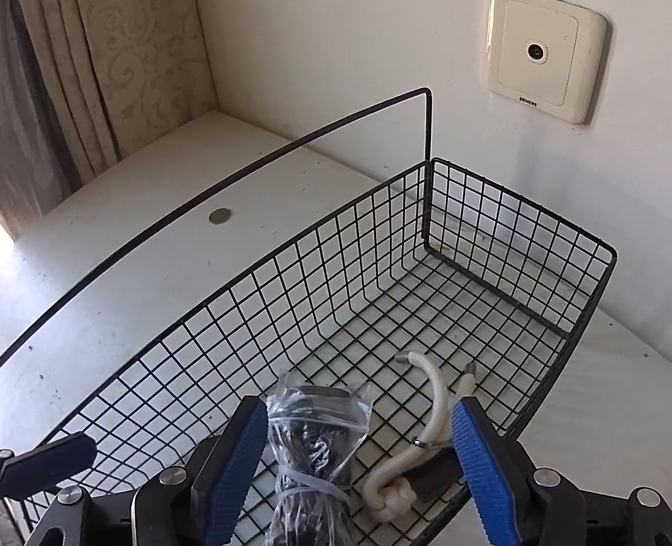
<question>Which has the larger depth value, pixel column 131, row 249 or pixel column 346, row 343? Tell me briefly.</question>
<answer>Pixel column 346, row 343, by depth.</answer>
<question>Who's farther from the camera here, pixel column 467, row 508 or pixel column 132, row 327? Tell me briefly.</question>
<answer>I think pixel column 132, row 327.</answer>
<question>What's the camera depth reading for pixel column 540, row 58? Measure in mm. Tell me briefly.</question>
<answer>190 mm.</answer>
<question>I'm wondering how far pixel column 132, row 327 is from pixel column 131, row 249. Measure in mm. Tell me briefly.</question>
<answer>approx 191 mm</answer>
<question>Quick one: depth of pixel column 631, row 391? Measure in mm. Tell me briefly.</question>
<answer>Pixel column 631, row 391 sits about 202 mm away.</answer>
<question>From this vantage point, how far off is pixel column 253, row 18? Measure in mm. Tell me briefly.</question>
<answer>Approximately 383 mm.</answer>
